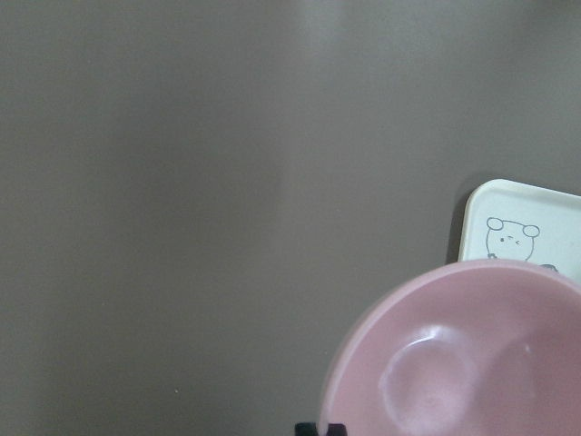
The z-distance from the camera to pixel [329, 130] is 382 millimetres.
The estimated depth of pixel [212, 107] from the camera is 362 millimetres.
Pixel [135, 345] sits 341 millimetres from the camera.
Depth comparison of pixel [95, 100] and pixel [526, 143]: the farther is pixel [526, 143].
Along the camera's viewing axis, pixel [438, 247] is 398 millimetres out.
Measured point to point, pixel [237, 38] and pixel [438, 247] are 264 millimetres apart.
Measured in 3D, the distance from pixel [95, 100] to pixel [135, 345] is 202 millimetres.
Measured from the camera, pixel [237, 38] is 369 millimetres away.
